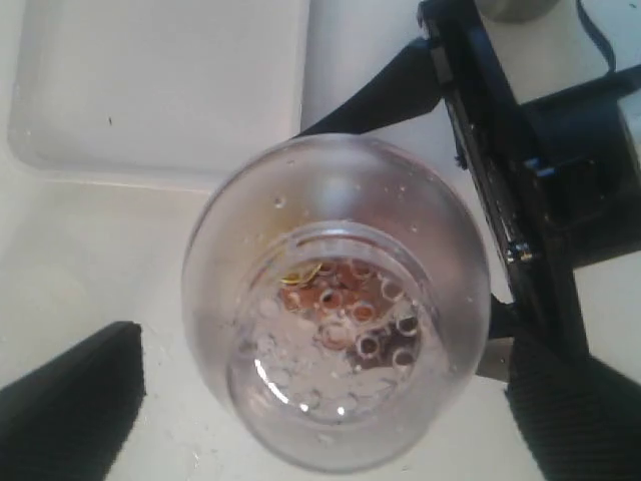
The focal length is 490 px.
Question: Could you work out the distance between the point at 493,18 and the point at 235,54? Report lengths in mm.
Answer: 160 mm

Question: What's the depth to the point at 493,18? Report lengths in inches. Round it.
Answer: 12 in

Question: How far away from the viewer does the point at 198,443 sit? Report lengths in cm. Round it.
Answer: 31 cm

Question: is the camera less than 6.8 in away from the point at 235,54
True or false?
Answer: false

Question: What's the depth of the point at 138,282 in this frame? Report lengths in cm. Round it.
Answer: 32 cm

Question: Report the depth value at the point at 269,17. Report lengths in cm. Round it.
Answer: 31 cm

